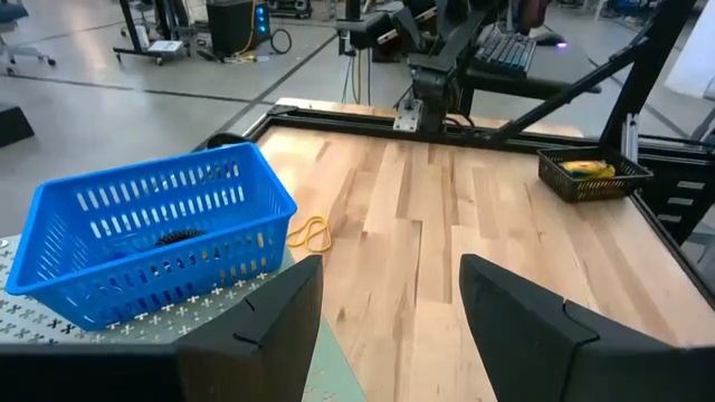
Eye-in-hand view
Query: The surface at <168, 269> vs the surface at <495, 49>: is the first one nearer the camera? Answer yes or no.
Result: Yes.
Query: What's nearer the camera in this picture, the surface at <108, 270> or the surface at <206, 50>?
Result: The surface at <108, 270>.
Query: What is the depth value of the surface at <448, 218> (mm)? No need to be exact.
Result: 577 mm.
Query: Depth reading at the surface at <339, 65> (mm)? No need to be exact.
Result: 4227 mm.
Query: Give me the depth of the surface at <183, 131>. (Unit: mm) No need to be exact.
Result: 2783 mm.
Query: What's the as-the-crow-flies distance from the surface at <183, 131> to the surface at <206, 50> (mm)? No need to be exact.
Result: 2146 mm.
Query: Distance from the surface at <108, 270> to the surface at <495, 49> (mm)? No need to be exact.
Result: 1193 mm.
